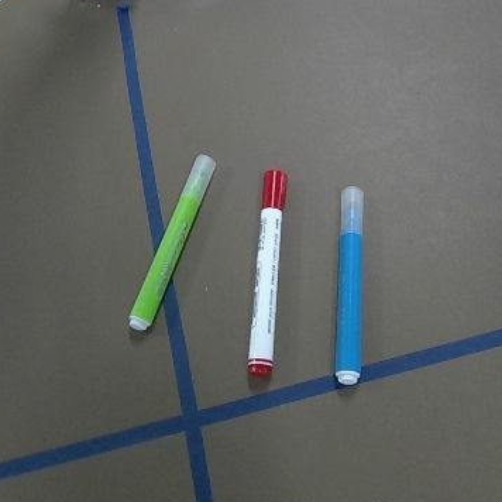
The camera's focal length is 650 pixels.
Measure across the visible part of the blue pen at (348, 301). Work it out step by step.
True size ≈ 13.5 cm
Edge pixels: (347, 384), (351, 186)
Size in the image = √((351 - 347)² + (384 - 186)²) = 198 px
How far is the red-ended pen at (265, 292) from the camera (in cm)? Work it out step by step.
True size ≈ 14.5 cm
Edge pixels: (259, 375), (275, 170)
Size in the image = √((275 - 259)² + (375 - 170)²) = 206 px
Depth = focal length × true size / size in the image = 650 × 14.5 / 206 = 45.8 cm
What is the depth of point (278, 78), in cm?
52.3
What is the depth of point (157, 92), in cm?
52.9
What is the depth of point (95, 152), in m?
0.508
